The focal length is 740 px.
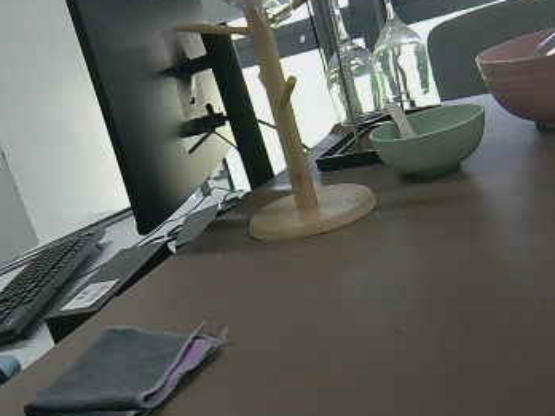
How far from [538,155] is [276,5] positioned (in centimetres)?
33.2

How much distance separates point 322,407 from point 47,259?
3.221 feet

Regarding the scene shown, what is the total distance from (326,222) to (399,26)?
422 mm

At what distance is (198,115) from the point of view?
3.677 feet

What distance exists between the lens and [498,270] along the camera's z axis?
1.978ft

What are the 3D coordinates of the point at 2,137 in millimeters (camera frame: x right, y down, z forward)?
(-854, -220, 2264)

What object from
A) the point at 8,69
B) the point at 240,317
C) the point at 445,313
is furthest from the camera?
the point at 8,69

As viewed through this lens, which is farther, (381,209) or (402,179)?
(402,179)

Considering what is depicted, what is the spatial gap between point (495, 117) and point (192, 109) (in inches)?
16.79

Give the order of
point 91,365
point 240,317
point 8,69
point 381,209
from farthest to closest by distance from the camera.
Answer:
point 8,69 > point 381,209 > point 240,317 > point 91,365

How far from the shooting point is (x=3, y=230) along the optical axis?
2.360 metres

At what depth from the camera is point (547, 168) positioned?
2.655 feet

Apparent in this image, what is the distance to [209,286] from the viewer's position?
0.749 m

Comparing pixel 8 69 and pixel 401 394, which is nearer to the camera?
pixel 401 394

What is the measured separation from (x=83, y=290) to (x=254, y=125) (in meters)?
0.351

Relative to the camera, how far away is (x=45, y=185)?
7.838ft

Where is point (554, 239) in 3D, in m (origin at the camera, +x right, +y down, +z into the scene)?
(0.225, 0.027, 0.632)

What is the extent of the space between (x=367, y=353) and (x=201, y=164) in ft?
2.027

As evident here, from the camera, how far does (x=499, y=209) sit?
2.394ft

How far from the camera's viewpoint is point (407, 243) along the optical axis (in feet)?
2.340

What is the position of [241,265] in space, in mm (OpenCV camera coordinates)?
(-38, 61, 783)

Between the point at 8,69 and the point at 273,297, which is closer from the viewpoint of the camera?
the point at 273,297

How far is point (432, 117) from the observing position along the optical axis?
3.194 feet
